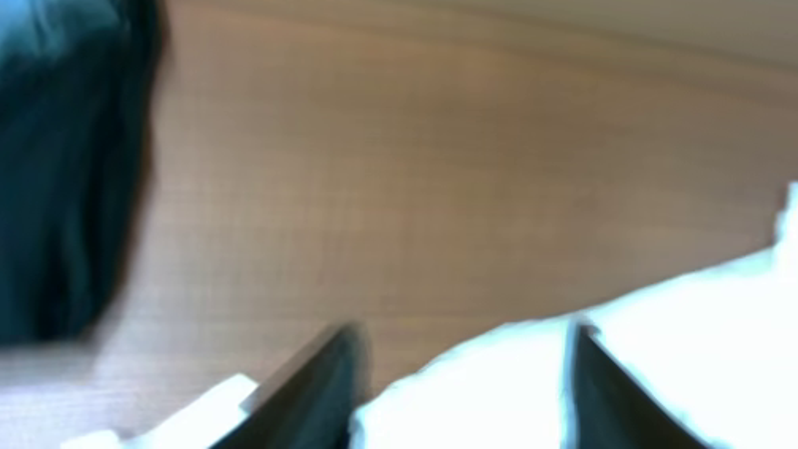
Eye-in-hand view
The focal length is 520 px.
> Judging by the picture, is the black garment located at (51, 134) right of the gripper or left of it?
left
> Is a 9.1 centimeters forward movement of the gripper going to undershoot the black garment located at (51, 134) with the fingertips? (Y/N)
Y
